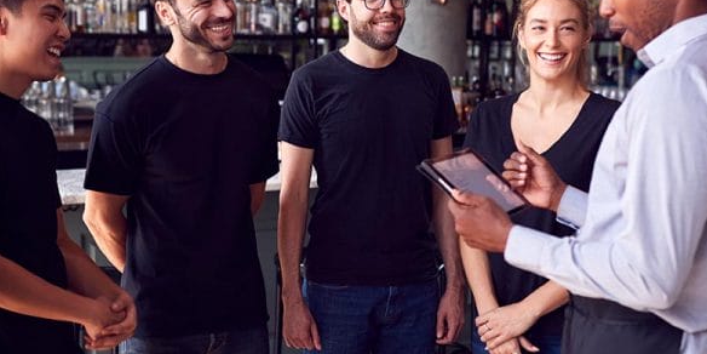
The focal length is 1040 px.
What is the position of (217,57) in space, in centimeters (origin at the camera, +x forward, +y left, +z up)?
(246, 32, 28)

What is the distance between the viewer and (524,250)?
1663 millimetres

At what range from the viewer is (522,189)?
2.04 m

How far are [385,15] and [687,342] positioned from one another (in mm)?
1336

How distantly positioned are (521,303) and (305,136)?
0.70 m

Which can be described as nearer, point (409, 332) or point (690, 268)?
point (690, 268)

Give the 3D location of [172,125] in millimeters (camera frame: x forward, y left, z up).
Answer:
(2354, 411, 117)

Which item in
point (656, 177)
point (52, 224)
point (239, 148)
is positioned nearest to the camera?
point (656, 177)

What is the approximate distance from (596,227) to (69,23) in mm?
5396

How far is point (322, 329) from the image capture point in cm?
271

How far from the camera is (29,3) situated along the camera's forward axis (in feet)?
6.39

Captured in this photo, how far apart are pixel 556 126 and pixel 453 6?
14.3 feet

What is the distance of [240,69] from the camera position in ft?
8.32

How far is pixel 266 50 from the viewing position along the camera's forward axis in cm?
746

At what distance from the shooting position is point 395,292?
2.69 meters

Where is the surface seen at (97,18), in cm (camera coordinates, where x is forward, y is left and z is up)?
(656, 162, 100)

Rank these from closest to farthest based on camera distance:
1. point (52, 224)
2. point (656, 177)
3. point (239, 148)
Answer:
point (656, 177)
point (52, 224)
point (239, 148)

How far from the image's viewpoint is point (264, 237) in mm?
4109

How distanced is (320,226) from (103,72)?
17.6 feet

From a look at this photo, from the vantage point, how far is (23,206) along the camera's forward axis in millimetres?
1893

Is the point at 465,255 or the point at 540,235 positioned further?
the point at 465,255

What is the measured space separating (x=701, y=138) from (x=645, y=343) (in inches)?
13.8

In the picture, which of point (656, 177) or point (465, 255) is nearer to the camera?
point (656, 177)
